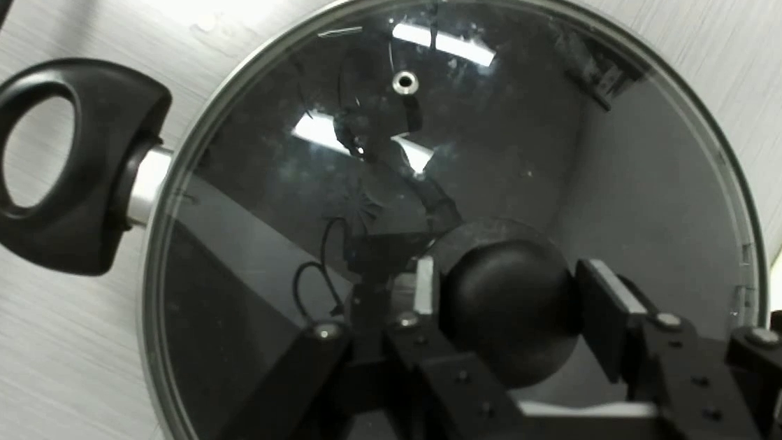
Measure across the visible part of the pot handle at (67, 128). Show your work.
True size ~ 8.0 cm
Edge pixels: (19, 256), (94, 59)
Size in the image = sqrt((94 - 19)**2 + (256 - 59)**2) = 211 px
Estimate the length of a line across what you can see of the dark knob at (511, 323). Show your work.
True size ~ 4.5 cm
Edge pixels: (496, 244), (523, 386)
Size in the image = sqrt((523 - 496)**2 + (386 - 244)**2) = 145 px
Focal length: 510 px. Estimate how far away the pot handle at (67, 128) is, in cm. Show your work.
Depth = focal length * true size / size in the image = 510 * 8.0 / 211 = 19.3 cm
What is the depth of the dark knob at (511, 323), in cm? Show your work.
Depth = focal length * true size / size in the image = 510 * 4.5 / 145 = 15.8 cm
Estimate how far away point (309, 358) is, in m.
0.109
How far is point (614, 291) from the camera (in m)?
0.145
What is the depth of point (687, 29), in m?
0.330
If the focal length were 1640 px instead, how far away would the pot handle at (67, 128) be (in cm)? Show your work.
Depth = focal length * true size / size in the image = 1640 * 8.0 / 211 = 62.2 cm
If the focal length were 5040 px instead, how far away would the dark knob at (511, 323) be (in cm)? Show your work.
Depth = focal length * true size / size in the image = 5040 * 4.5 / 145 = 156.4 cm
